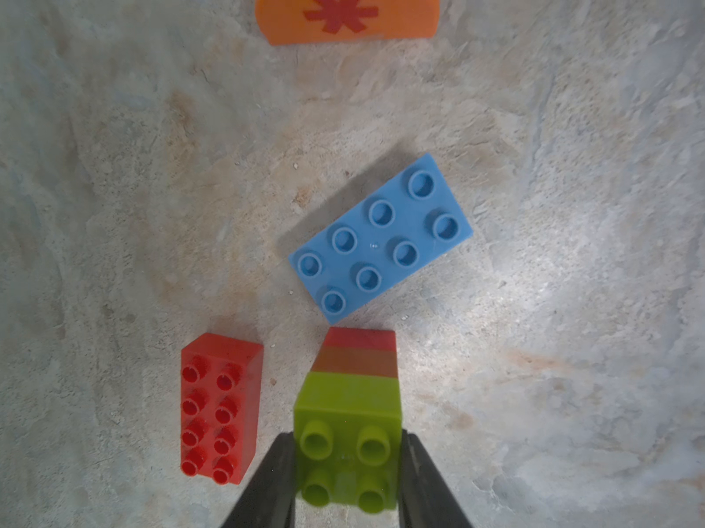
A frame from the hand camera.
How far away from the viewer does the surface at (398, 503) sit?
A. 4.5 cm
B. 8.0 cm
B
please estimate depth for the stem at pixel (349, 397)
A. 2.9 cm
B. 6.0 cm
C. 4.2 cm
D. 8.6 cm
D
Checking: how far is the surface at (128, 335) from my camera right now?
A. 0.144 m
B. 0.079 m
A
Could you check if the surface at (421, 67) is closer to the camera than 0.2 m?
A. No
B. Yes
B
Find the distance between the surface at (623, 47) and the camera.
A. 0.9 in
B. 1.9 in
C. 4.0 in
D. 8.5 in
C
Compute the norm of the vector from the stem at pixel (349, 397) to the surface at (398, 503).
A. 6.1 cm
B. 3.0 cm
B
